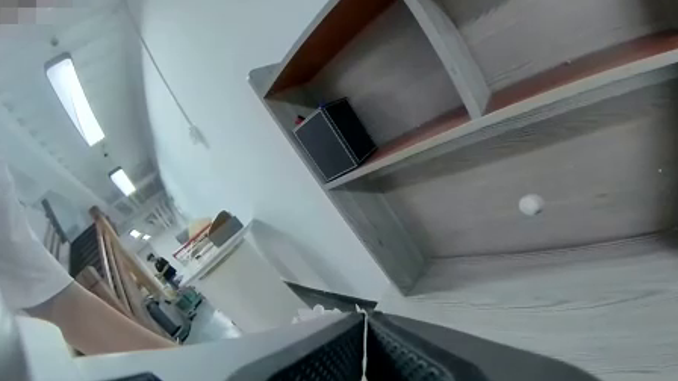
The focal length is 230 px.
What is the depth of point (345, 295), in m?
1.246
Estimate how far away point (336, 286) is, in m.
1.229
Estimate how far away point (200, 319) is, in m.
2.535
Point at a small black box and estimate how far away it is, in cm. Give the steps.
Position in the image: (336, 136)
Endpoints: (315, 109), (353, 168)
Span in pixels = √((353 - 315)² + (168 - 109)²) = 70 px
Real span ≈ 11.5 cm
Depth = focal length · real span / span in pixels = 230 · 11.5 / 70 = 37.8 cm
